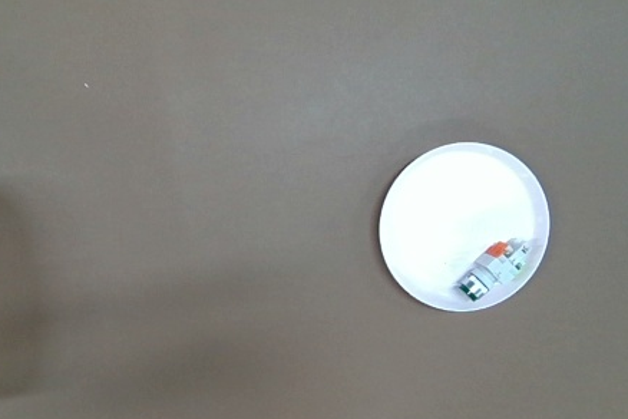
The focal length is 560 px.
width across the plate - 188 millimetres
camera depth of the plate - 617 millimetres
